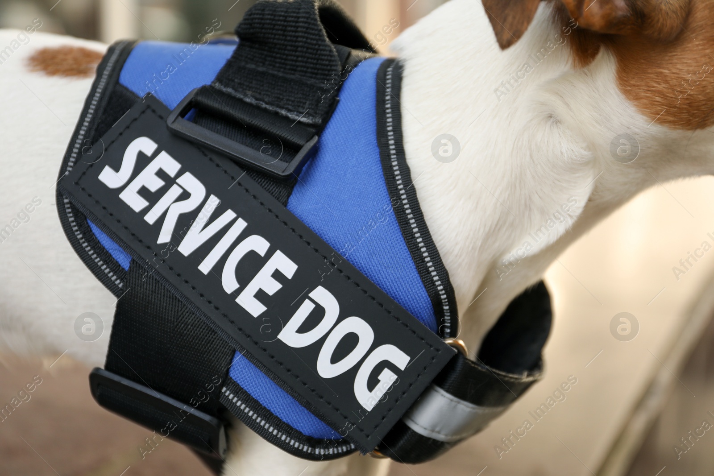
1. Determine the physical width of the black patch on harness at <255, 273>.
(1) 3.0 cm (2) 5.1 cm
2
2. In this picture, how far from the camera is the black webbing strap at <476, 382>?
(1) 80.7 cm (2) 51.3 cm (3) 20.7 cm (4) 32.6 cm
4
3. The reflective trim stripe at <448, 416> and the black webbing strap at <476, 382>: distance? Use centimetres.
1.7 cm
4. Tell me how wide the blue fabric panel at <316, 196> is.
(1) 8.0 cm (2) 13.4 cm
2
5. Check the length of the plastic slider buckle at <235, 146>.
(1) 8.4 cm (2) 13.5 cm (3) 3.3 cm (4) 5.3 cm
4
